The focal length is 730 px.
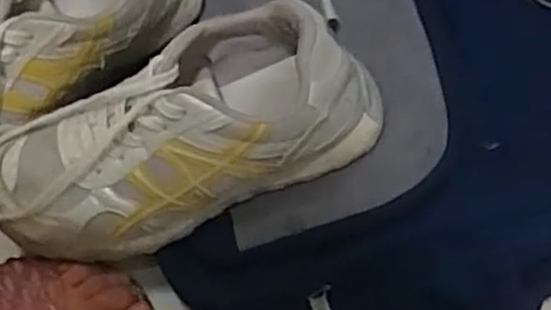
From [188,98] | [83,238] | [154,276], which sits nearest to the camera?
[188,98]

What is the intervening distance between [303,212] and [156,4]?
0.180 meters

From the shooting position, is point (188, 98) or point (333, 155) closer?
point (188, 98)

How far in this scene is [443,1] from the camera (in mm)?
500

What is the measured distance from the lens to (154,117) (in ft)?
1.376

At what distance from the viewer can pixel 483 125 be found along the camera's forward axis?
0.460 m

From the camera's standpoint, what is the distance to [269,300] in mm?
441

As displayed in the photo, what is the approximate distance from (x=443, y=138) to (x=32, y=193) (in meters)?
0.254

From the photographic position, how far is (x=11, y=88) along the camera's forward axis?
0.474 m

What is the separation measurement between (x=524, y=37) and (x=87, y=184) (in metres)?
0.289

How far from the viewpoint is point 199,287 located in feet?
1.483

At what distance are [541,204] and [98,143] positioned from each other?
0.861 feet

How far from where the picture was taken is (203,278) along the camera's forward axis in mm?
454

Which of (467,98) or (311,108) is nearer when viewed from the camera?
(311,108)

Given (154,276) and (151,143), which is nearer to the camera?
(151,143)

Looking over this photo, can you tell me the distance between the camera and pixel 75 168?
439mm

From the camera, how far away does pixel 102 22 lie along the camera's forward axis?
46.2cm

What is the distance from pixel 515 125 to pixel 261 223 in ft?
0.557

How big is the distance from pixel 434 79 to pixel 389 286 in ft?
0.463

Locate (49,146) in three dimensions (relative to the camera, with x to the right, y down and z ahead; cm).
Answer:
(-14.0, -0.5, 45.5)

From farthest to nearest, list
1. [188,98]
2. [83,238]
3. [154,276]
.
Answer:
[154,276]
[83,238]
[188,98]

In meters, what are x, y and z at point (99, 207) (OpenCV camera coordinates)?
(-0.105, 0.032, 0.440)

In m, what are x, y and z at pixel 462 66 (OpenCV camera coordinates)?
(0.123, -0.058, 0.481)
